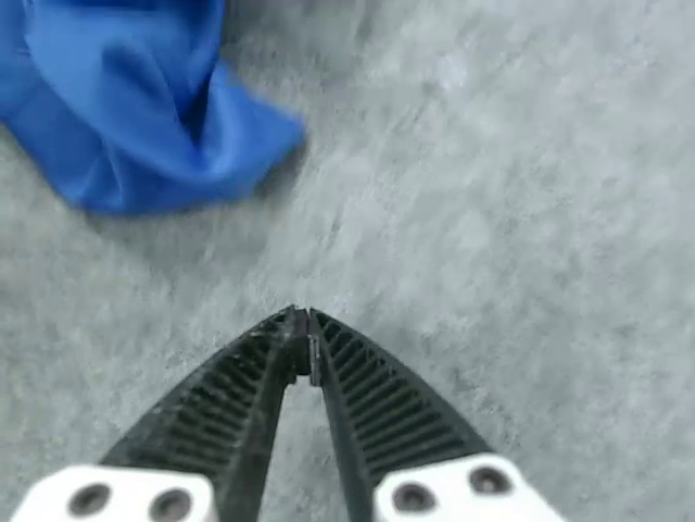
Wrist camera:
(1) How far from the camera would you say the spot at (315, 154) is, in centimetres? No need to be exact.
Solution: around 18 centimetres
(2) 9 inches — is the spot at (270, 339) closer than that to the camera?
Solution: yes
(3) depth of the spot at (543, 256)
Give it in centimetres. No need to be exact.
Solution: around 19 centimetres
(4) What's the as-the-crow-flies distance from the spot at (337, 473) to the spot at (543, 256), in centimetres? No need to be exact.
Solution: around 11 centimetres
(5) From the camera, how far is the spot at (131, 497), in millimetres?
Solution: around 72 millimetres
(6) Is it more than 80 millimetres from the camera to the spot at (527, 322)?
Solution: yes
